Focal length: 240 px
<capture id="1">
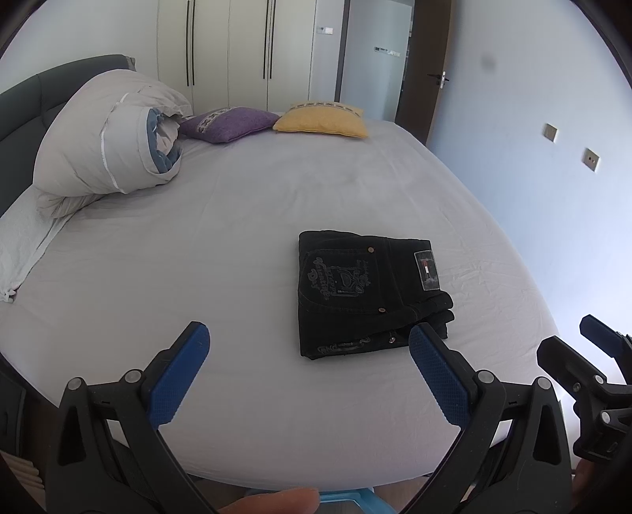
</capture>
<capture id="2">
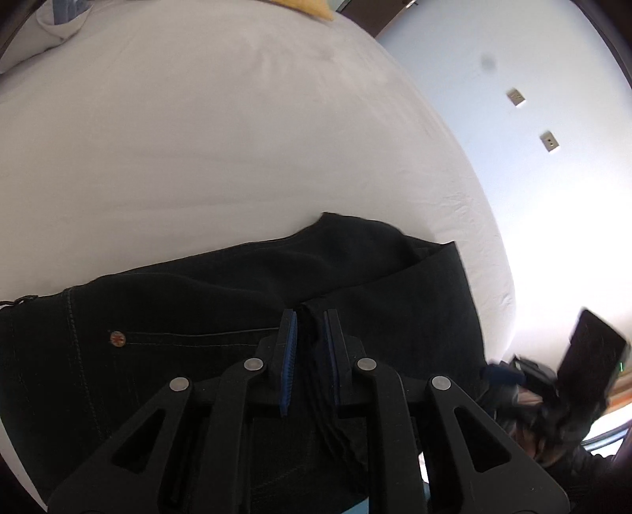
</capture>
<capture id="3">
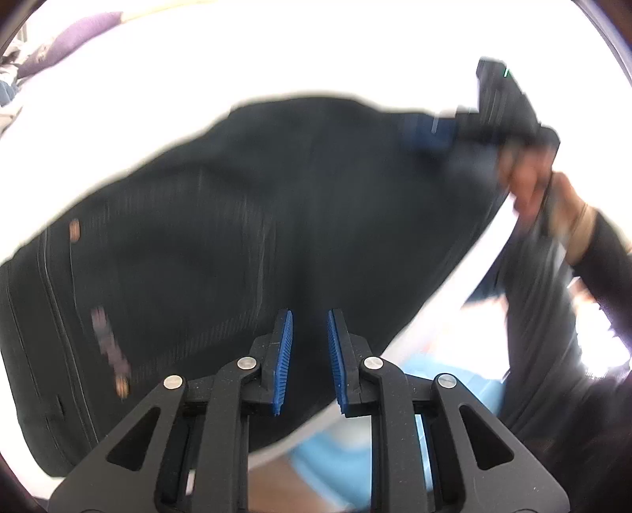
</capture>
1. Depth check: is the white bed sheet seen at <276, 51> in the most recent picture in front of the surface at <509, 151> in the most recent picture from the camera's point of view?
No
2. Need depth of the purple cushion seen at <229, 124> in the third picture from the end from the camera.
34.5 inches
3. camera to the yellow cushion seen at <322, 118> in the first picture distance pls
39.1 inches
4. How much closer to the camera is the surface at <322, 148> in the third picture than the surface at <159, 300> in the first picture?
6.5 inches
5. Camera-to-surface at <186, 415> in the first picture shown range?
9.4 inches
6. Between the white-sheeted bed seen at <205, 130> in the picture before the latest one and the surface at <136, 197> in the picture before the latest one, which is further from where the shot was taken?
The white-sheeted bed seen at <205, 130> in the picture before the latest one
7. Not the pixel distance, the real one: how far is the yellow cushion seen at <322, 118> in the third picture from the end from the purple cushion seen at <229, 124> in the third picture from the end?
16.5 inches
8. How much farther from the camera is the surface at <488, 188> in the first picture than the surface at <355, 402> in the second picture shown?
56.8 inches
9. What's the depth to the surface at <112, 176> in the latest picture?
7.0 inches
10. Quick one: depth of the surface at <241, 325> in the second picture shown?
6.7 inches
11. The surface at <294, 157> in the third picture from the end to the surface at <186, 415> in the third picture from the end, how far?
31.7 inches
